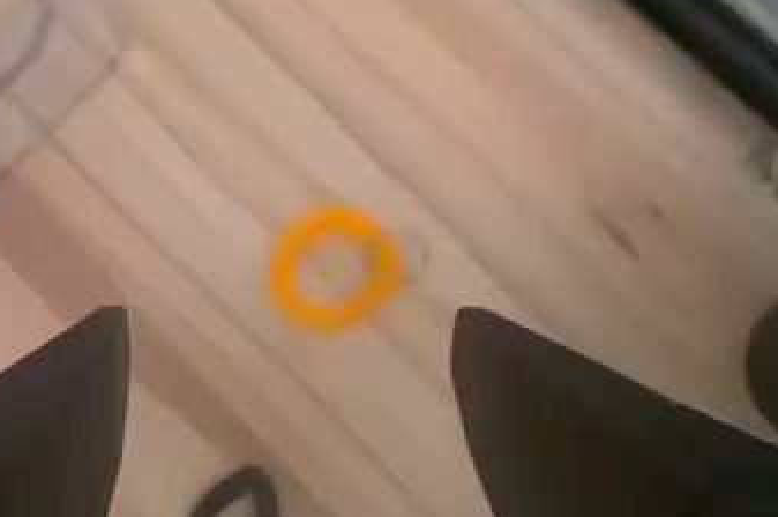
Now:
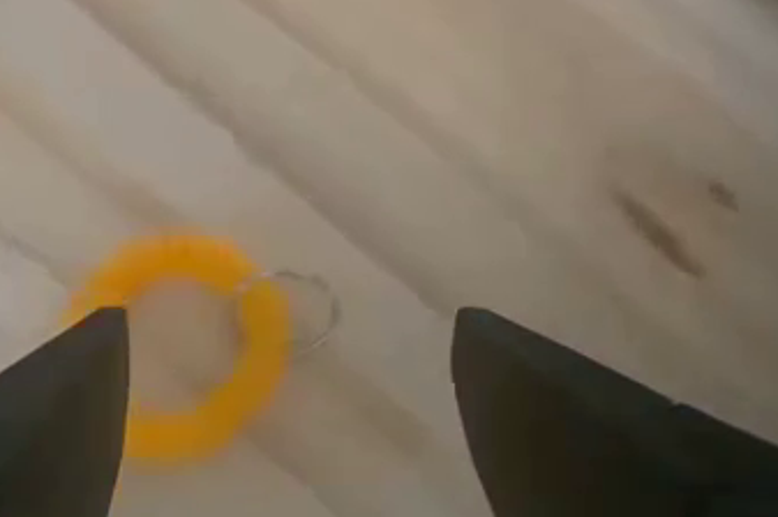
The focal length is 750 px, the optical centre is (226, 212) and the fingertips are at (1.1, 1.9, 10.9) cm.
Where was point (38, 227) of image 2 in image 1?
[262, 200]
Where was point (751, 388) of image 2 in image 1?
[669, 333]
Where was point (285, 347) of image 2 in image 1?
[396, 274]
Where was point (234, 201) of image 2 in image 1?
[372, 192]
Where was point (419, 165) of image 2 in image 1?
[477, 182]
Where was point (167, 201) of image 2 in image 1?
[334, 190]
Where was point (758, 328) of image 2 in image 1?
[673, 295]
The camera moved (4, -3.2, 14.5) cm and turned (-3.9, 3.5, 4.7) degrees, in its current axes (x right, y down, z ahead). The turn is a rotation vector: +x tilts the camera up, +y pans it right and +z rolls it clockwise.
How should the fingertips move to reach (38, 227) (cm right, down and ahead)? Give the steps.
Same point in image 1: (262, 200)
Lens distortion: small
With the camera's turn undone = (262, 200) rotated by (3.9, -3.5, -4.7) degrees = (213, 148)
Shift in x = 213 - 38 = 175 px
Pixels from centre = 213 - 226 = -13 px
Depth = (focal length · move right - pixels from centre · move ahead) / shift = (750 · 4 - (-13) · 14.5) / 175 = (3000 - (-188.5)) / 175 = 3188.5 / 175 = 18.2 cm
Right of the camera = (x - centre x) · depth / focal length = (38 - 226) · 18.2 / 750 = -4.6 cm
Down from the camera = (y - centre y) · depth / focal length = (227 - 212) · 18.2 / 750 = 0.4 cm
From the fingertips = (right, down, depth) - fingertips = (-4.6, 0.4, 18.2) - (1.1, 1.9, 10.9) = (-5.7, -1.5, 7.3) cm
Is that point where the fingertips would close? no
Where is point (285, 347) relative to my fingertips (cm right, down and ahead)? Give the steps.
Same point in image 1: (396, 274)
Lens distortion: small
With the camera's turn undone = (396, 274) rotated by (3.9, -3.5, -4.7) degrees = (350, 210)
Shift in y = 210 - 347 = -137 px
Pixels from centre = 210 - 212 = -2 px
Depth = (focal length · move down - pixels from centre · move ahead) / shift = (750 · (-3.2) - (-2) · 14.5) / (-137) = (-2400 - (-29)) / (-137) = -2371 / (-137) = 17.3 cm
Right of the camera = (x - centre x) · depth / focal length = (285 - 226) · 17.3 / 750 = 1.4 cm
Down from the camera = (y - centre y) · depth / focal length = (347 - 212) · 17.3 / 750 = 3.1 cm
From the fingertips = (right, down, depth) - fingertips = (1.4, 3.1, 17.3) - (1.1, 1.9, 10.9) = (0.3, 1.2, 6.4) cm
Is that point where the fingertips would close? no
